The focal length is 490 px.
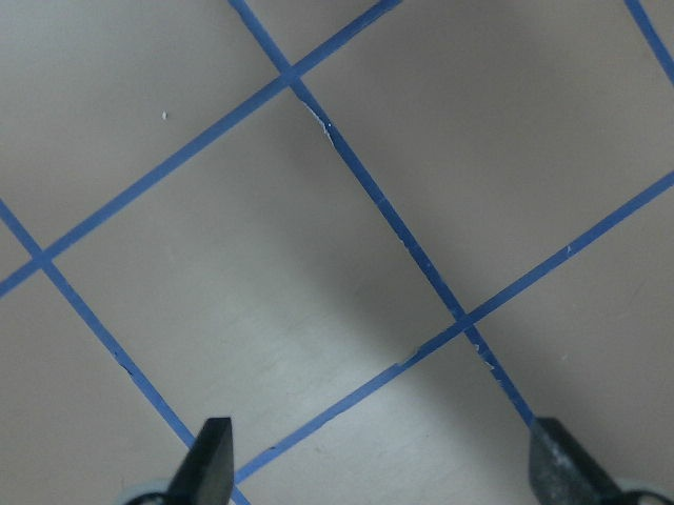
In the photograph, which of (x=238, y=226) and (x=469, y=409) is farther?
(x=469, y=409)

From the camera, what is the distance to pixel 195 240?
15.40 inches

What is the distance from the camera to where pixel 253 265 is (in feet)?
1.30

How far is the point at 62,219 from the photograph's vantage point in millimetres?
385

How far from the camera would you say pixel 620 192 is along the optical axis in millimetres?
398

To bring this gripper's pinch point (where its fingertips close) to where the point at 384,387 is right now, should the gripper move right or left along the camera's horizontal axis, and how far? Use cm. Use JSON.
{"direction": "right", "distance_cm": 2.5}

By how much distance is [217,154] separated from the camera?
383 millimetres

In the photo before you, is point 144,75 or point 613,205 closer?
point 144,75

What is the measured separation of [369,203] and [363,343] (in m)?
0.12

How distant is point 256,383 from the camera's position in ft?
1.34

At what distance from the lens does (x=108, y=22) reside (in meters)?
0.37

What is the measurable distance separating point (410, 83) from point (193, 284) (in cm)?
23.6

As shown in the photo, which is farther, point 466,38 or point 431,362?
point 431,362

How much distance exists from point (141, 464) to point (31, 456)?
0.304ft

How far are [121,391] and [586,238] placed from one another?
0.41m

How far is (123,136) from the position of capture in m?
0.38

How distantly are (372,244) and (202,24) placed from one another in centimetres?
21.4

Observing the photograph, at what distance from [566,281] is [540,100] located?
0.15 m

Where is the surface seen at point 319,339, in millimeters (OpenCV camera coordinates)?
(-18, 73, 405)

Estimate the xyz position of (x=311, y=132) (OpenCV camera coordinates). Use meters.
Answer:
(-0.024, -0.094, 0.384)

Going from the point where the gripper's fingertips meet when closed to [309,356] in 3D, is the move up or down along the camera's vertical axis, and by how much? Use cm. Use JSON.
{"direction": "down", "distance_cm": 2.9}

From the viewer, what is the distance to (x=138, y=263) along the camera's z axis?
392 mm

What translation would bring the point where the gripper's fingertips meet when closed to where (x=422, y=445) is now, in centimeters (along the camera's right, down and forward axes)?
(5.8, 10.9, 26.0)

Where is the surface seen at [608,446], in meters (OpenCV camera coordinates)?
(0.235, 0.172, 0.427)

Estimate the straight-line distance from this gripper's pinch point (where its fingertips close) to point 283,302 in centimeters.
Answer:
24.8
